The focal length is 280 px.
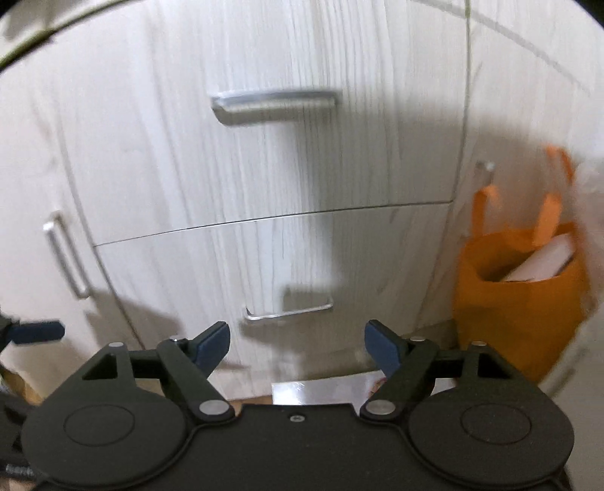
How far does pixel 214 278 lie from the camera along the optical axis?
0.345 m

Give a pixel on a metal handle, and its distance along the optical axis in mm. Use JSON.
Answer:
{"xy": [288, 312], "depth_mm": 397}

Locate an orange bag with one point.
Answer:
(520, 302)

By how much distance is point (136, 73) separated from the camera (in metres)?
0.187

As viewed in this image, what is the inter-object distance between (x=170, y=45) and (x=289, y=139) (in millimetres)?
161

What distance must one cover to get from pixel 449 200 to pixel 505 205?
14.0 centimetres

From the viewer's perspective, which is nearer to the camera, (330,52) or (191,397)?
(191,397)

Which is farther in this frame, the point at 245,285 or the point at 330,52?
the point at 245,285

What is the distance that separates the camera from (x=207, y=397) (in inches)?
2.37

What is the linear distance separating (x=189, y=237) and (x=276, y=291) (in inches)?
5.40

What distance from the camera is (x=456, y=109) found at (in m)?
0.271

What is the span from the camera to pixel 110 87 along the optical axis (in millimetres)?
187

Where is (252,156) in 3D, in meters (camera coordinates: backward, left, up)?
(-0.270, 0.049, 0.108)

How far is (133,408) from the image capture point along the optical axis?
50mm

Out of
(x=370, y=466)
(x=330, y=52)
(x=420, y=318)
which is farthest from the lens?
(x=420, y=318)

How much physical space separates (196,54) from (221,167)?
4.88 inches

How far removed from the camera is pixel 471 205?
0.357 m

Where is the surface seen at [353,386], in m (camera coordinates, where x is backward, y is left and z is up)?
(-0.457, -0.097, -0.223)

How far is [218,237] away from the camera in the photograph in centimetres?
31.6
